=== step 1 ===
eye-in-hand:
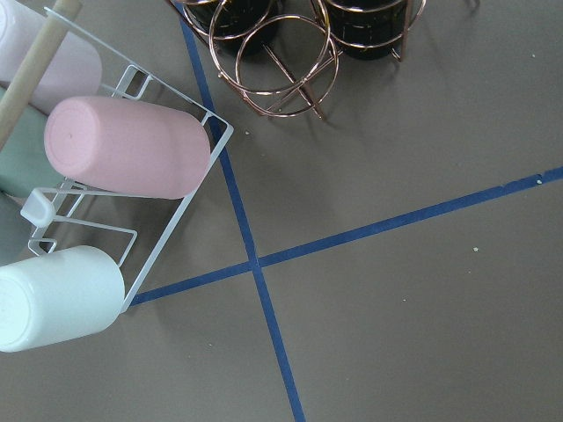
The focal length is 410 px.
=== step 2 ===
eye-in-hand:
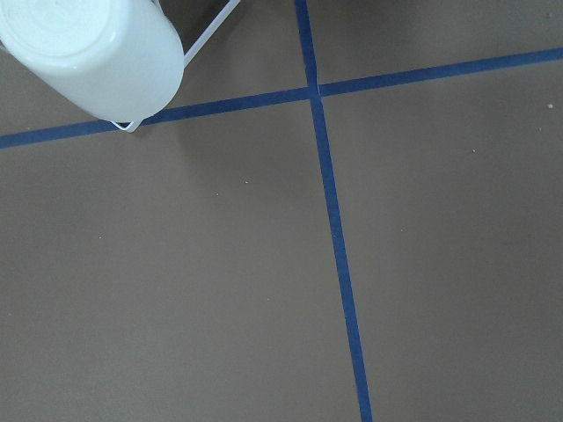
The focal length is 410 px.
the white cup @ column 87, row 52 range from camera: 0.17 m
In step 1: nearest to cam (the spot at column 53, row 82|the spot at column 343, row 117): the spot at column 53, row 82
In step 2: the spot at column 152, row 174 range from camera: 0.33 m
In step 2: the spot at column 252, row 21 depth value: 0.33 m
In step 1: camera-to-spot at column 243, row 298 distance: 0.40 m
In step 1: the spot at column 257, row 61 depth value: 0.41 m
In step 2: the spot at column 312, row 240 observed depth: 0.34 m
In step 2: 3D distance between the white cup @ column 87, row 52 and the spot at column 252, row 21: 0.19 m
